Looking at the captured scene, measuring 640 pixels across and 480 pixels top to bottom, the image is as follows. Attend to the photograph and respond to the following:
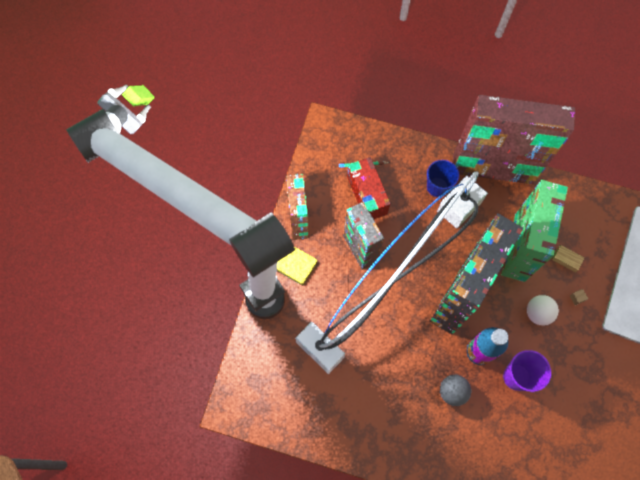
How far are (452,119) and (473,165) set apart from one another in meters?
1.042

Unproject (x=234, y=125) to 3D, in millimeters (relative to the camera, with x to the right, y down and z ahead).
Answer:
(-320, -429, 2623)

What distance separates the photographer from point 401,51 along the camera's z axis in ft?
8.947

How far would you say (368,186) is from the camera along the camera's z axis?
5.279 ft

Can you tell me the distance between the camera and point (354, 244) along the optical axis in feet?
5.144

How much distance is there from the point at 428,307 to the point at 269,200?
106.9cm

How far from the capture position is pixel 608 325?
1.572 meters

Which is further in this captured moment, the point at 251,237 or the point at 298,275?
the point at 298,275

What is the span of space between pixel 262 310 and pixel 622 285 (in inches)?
32.37

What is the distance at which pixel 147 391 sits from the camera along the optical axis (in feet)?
7.588

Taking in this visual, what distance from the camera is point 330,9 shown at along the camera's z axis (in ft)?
9.142

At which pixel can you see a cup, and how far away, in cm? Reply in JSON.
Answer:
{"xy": [441, 177], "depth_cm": 168.7}

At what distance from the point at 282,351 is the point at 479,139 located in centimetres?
63.5

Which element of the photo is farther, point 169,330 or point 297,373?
point 169,330

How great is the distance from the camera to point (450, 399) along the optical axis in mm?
1478

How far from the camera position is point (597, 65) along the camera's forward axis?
271.1cm

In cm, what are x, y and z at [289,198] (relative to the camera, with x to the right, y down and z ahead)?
(-6.5, -8.9, 149.8)

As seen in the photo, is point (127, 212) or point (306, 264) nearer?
point (306, 264)
